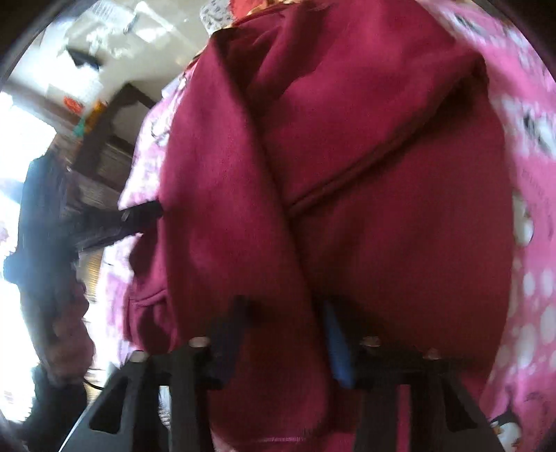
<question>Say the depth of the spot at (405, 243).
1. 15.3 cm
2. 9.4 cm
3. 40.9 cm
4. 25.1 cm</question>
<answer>2. 9.4 cm</answer>
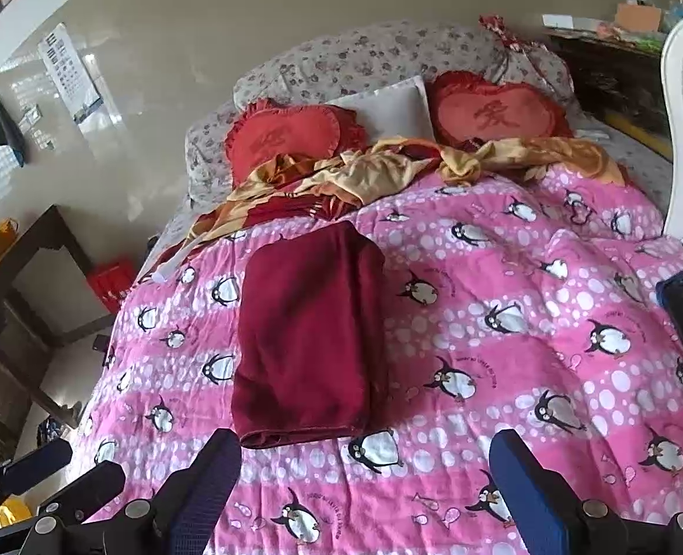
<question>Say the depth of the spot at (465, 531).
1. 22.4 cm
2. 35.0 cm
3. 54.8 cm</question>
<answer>1. 22.4 cm</answer>
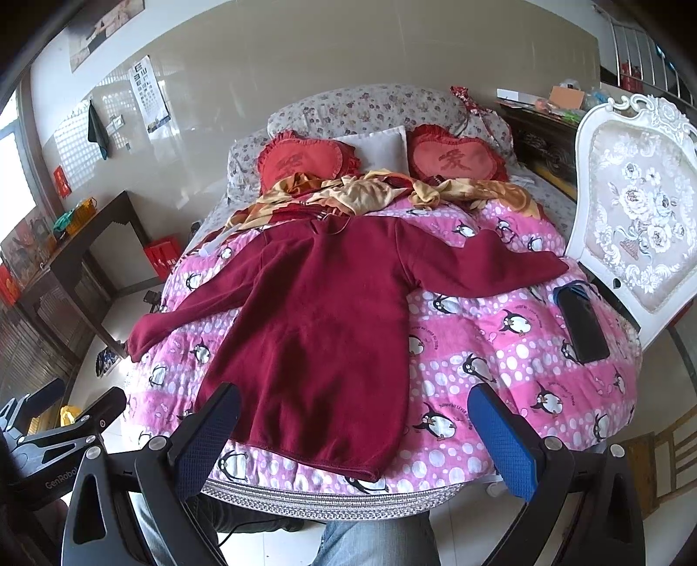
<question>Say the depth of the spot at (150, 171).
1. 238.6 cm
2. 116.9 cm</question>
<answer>2. 116.9 cm</answer>
